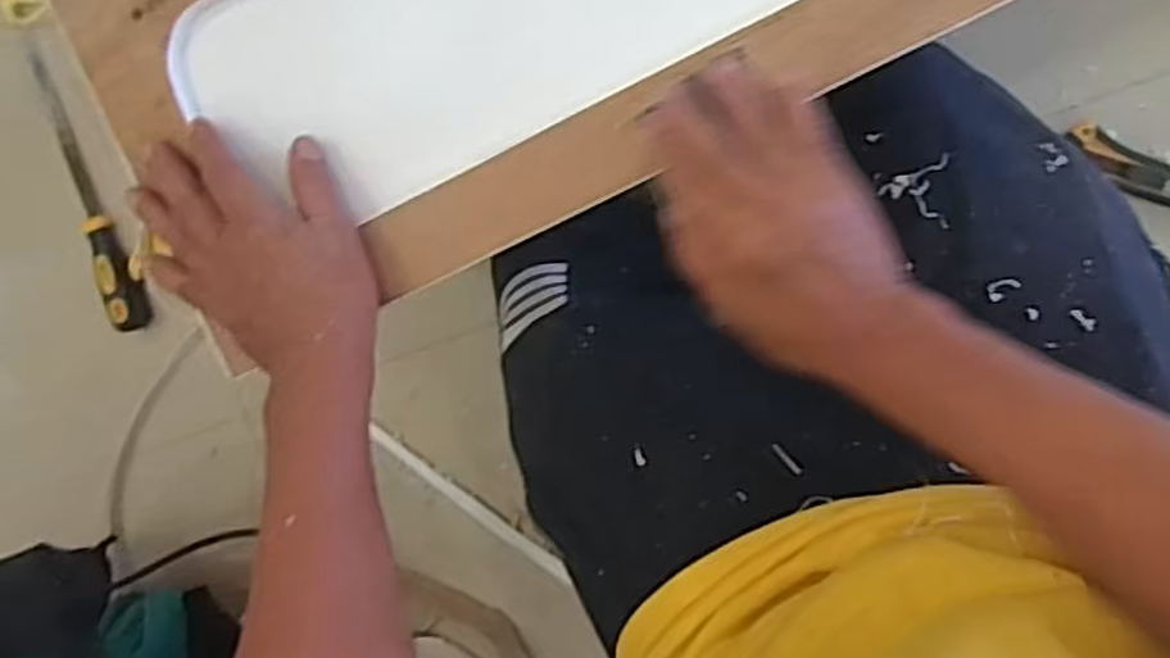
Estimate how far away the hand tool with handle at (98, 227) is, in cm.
79.1
